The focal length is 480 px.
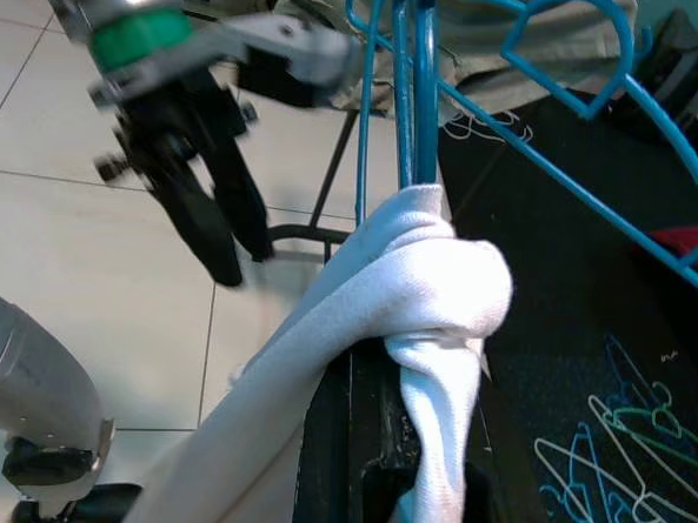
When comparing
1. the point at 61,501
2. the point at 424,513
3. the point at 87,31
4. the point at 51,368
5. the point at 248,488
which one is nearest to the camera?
the point at 424,513

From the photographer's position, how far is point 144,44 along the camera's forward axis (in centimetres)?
23.0

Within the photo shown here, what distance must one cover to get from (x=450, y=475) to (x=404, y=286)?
2.6 centimetres

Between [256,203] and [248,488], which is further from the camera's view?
[256,203]

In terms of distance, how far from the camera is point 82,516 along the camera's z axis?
74.6 cm

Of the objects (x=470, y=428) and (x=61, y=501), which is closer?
(x=470, y=428)

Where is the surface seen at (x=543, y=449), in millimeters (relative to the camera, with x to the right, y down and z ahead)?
(418, 405, 1022)

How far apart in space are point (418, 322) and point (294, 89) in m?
0.191

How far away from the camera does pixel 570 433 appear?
1.054 meters

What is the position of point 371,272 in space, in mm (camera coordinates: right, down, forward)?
(3, 2, 74)

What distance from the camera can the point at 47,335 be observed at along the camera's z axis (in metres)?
0.448

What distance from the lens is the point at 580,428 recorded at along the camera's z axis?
41.91 inches

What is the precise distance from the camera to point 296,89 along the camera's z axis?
9.12 inches

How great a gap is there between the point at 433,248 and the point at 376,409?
0.083 feet

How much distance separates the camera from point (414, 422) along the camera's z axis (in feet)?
0.219

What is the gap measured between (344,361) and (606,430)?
47.76 inches

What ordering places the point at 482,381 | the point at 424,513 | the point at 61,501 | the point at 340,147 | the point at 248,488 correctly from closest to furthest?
the point at 424,513 < the point at 482,381 < the point at 248,488 < the point at 61,501 < the point at 340,147

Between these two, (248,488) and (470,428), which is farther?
(248,488)

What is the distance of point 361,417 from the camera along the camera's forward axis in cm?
6.8

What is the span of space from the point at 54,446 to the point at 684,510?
119.5 centimetres

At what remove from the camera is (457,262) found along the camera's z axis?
0.233 ft

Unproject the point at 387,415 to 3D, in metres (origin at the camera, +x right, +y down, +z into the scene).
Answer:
(0.006, 0.022, 0.068)
